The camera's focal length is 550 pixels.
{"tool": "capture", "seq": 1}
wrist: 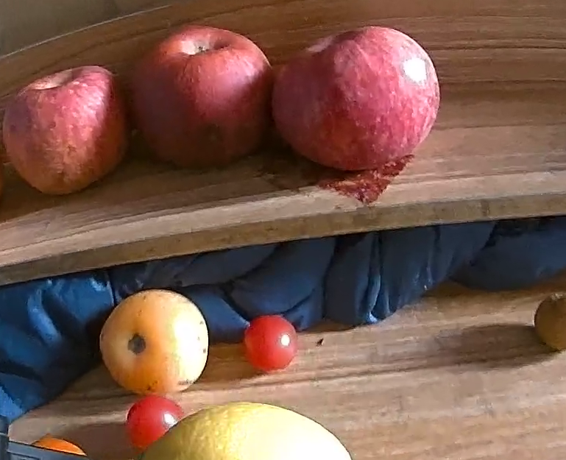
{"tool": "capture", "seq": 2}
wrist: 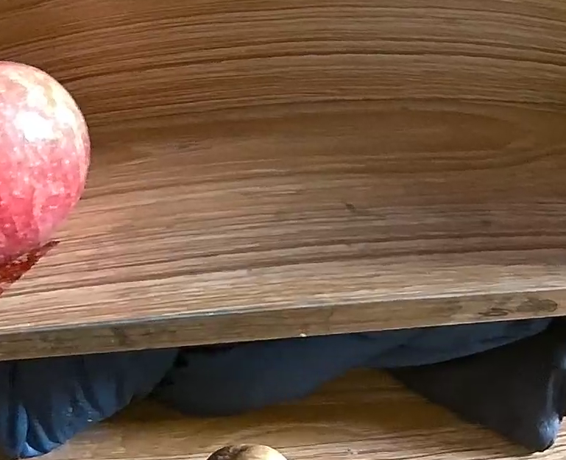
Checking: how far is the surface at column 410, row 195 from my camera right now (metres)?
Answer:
0.162
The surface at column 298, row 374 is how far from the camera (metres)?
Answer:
0.170
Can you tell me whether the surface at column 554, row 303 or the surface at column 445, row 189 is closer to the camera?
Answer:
surface at column 554, row 303
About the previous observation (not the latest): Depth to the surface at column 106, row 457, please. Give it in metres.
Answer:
0.212
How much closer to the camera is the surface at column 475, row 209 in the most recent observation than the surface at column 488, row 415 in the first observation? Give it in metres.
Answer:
0.044
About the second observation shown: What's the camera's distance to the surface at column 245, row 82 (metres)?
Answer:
0.198
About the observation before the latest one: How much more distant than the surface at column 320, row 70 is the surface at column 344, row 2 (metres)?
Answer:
0.056
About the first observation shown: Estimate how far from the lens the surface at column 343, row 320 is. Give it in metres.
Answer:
0.248
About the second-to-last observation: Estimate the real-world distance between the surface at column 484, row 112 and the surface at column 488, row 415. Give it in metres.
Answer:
0.145
